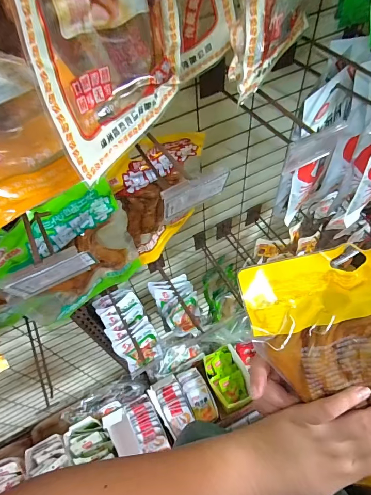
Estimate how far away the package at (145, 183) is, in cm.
47.4
